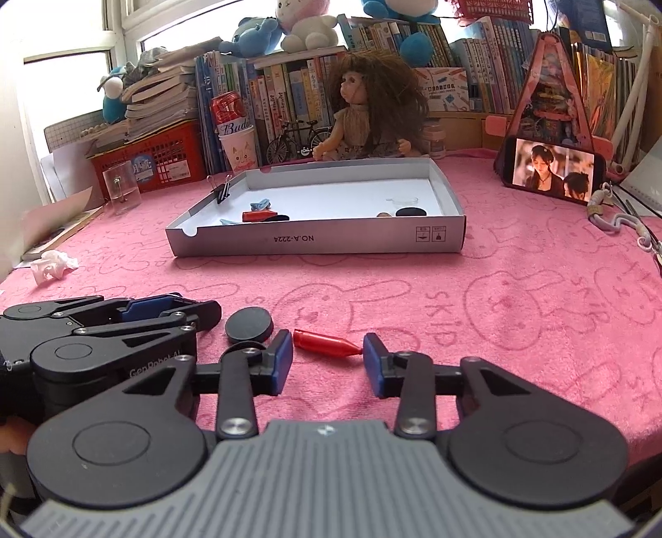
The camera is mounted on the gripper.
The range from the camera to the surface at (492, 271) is 23.0 centimetres.
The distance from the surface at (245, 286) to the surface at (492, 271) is 20.9 centimetres.
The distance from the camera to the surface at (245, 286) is 25.7 centimetres.
